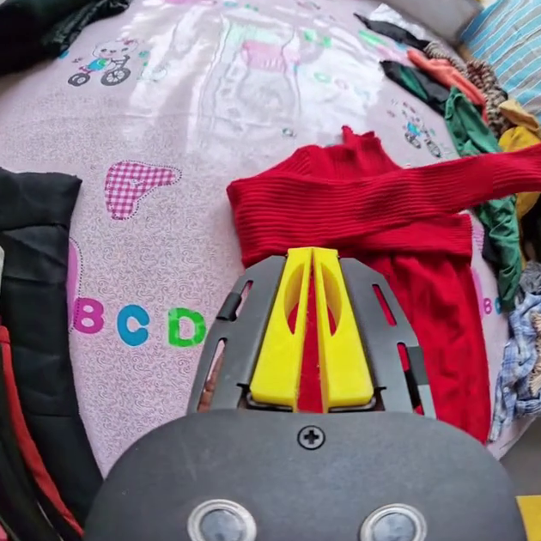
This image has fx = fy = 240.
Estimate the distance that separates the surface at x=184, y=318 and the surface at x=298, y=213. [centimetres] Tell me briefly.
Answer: Around 19.2 centimetres, point to point.
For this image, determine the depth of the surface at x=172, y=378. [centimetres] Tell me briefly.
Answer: About 26.3 centimetres from the camera.
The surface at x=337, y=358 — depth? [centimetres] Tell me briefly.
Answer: Maybe 7.2 centimetres.
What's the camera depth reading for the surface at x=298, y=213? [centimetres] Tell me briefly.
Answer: That's 30.1 centimetres.
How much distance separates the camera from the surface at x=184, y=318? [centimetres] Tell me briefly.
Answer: Close to 28.4 centimetres.
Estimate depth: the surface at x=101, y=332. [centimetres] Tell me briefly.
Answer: Maybe 25.9 centimetres.
